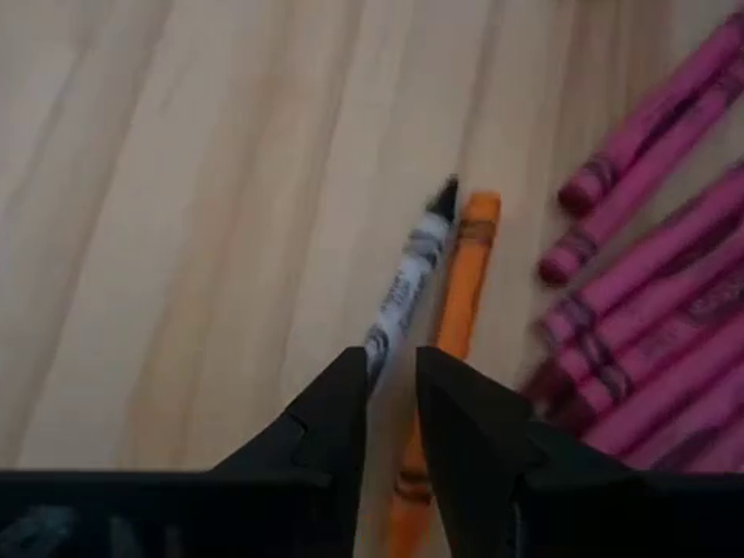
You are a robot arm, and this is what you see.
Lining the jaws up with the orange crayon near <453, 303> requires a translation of 1.3 centimeters to the right and 1.0 centimeters up.
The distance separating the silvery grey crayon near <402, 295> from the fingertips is 2.0 centimeters.
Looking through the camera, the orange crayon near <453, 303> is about 12.0 centimeters away.
